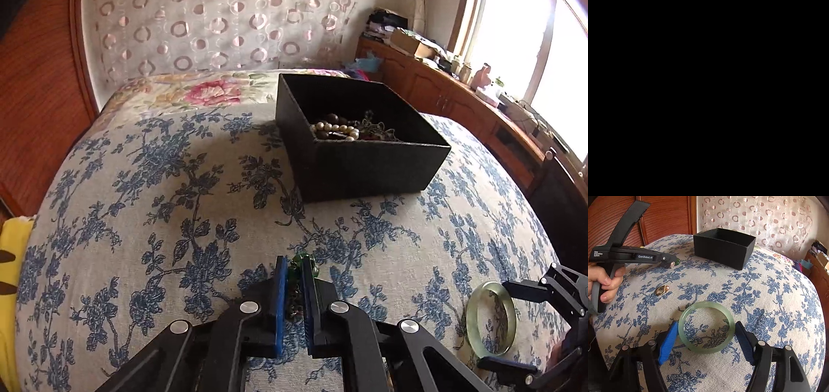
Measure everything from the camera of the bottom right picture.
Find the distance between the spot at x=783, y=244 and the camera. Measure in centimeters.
About 133.6 cm.
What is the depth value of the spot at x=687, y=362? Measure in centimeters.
Estimated at 9.1 cm.
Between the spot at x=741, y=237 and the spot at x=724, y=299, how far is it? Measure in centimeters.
They're about 21.8 cm apart.
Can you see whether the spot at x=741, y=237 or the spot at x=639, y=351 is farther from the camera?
The spot at x=741, y=237.
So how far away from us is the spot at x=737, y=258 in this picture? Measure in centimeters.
Maybe 18.7 cm.
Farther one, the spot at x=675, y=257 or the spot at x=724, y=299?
It would be the spot at x=675, y=257.
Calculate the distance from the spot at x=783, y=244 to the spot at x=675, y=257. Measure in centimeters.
The distance is about 212.3 cm.
